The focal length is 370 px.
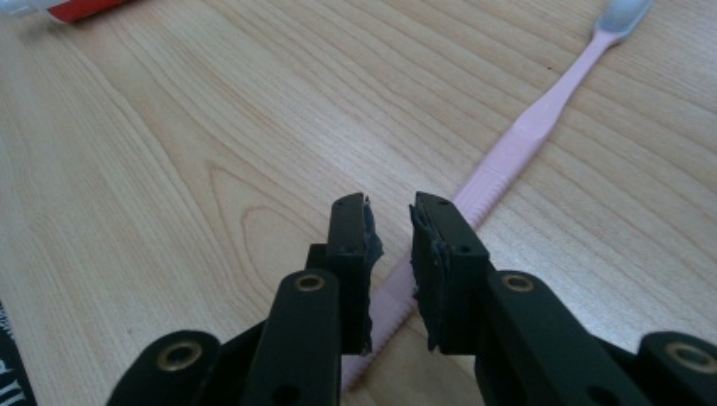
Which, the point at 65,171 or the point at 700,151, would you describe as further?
the point at 65,171

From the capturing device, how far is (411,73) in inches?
6.09

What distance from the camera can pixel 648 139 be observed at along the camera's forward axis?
0.124 metres

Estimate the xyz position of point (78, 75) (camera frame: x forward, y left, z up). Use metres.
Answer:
(0.199, 0.153, 0.070)

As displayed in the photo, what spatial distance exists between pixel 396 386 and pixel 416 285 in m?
0.036

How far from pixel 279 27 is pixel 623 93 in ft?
0.497

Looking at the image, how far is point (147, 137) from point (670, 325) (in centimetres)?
20.8

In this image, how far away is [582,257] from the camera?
0.114 metres

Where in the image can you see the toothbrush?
(514, 142)

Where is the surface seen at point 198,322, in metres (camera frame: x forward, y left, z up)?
(0.130, 0.057, -0.043)

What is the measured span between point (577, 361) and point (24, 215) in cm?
21.8

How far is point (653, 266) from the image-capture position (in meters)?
0.109

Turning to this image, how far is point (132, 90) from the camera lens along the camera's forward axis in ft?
0.610

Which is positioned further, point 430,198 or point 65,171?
point 65,171

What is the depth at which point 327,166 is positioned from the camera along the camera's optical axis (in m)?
0.145

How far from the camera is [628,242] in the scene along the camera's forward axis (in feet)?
0.371

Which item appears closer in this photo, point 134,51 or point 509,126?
point 509,126

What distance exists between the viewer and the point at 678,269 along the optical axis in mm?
108
